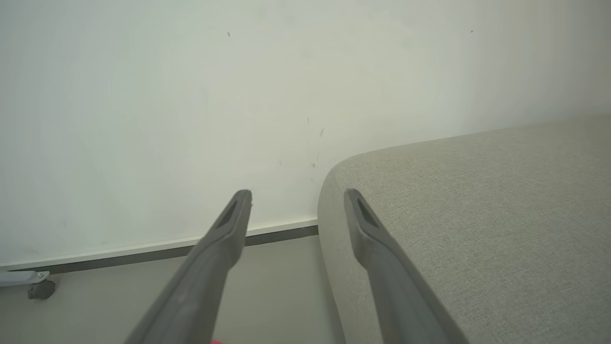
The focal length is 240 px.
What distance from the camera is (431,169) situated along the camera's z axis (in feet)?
1.198

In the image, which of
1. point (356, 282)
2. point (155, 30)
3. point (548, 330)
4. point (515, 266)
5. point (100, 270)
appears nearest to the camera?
point (548, 330)

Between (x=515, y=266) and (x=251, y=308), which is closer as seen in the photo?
(x=515, y=266)

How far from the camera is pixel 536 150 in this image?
0.362 metres

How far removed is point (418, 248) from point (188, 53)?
0.566 metres

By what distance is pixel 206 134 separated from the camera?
568 millimetres

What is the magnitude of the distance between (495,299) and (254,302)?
0.531m

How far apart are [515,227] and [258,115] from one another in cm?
51.7

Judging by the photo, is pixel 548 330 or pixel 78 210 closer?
pixel 548 330

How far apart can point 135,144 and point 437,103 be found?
769 mm

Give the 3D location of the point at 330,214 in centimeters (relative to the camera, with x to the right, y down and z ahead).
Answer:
(4.4, 4.5, 42.2)

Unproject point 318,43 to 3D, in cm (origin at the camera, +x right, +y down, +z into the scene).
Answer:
(2.6, -31.9, 49.6)

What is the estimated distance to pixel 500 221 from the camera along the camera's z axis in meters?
0.250

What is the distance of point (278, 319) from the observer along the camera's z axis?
541mm

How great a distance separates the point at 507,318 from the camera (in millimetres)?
176

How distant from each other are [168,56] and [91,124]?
25.8 centimetres

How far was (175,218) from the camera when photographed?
2.206 ft

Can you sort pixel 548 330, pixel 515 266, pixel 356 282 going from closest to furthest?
1. pixel 548 330
2. pixel 515 266
3. pixel 356 282

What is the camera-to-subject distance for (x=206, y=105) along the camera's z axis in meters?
0.536

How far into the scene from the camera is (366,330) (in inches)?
9.98

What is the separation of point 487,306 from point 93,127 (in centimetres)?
78.8

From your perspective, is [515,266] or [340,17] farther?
[340,17]

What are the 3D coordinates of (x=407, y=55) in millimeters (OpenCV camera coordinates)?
(234, -310, 523)
